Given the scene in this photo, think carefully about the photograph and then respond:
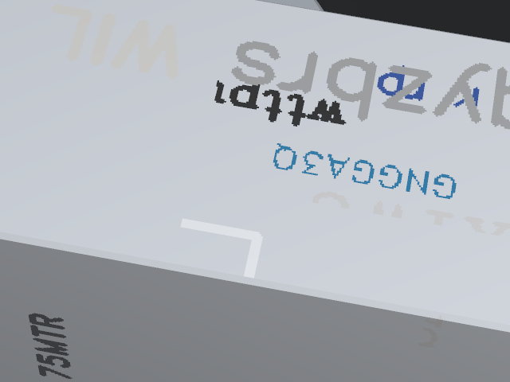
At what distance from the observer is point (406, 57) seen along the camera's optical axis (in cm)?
25.5

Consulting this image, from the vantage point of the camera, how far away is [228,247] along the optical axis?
0.234m

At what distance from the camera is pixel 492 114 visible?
0.249 metres

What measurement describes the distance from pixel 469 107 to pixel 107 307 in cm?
6.8

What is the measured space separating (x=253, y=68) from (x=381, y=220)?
3.5cm

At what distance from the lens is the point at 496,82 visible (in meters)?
0.253

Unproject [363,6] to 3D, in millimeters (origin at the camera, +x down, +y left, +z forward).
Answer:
(-138, -82, 1140)

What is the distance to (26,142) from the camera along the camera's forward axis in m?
0.243

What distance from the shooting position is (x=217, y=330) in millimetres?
246

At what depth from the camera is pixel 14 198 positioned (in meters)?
0.237

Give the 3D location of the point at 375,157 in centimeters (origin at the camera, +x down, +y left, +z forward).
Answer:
(-0.5, -1.9, 24.4)

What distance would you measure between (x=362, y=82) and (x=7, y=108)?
0.058 meters

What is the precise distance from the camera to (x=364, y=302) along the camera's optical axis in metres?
0.230

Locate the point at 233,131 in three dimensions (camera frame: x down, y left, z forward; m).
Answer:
(-0.010, 0.003, 0.245)

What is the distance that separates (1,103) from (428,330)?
7.8cm

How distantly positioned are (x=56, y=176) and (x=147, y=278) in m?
0.022

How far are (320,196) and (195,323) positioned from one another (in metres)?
0.029

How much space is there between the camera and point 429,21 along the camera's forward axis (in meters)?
1.044
